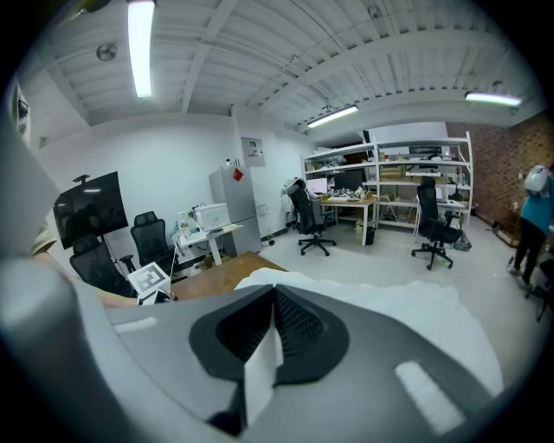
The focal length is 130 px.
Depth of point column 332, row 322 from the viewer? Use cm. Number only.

7.1

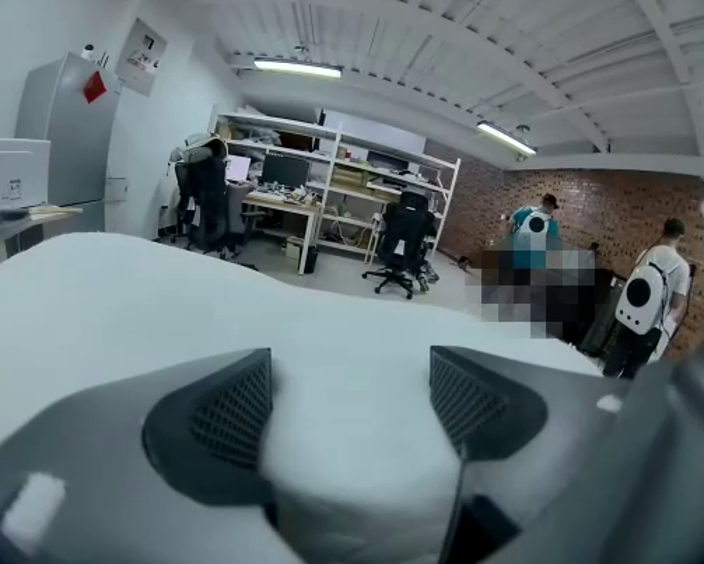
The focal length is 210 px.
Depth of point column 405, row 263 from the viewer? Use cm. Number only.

191.3

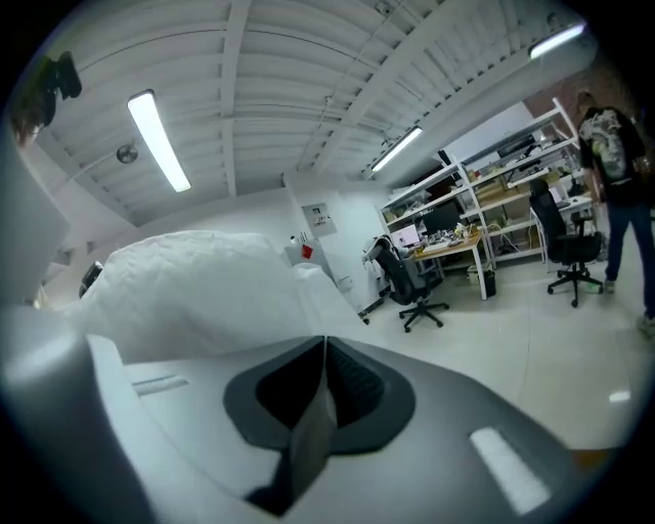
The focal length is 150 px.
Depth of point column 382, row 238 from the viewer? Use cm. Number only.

157.1

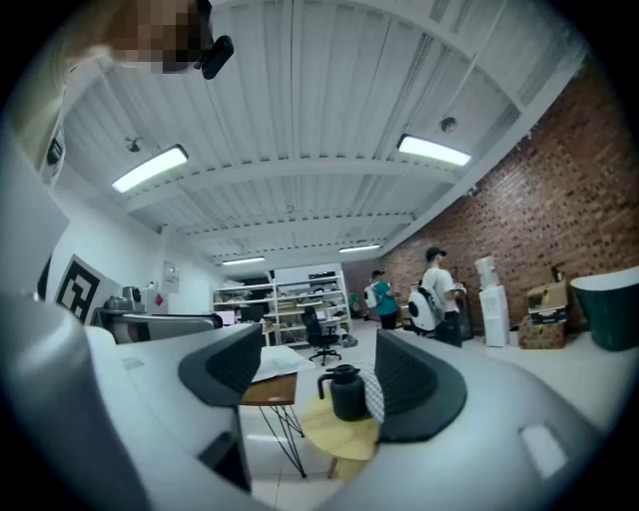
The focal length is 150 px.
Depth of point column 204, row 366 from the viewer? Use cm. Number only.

4.8

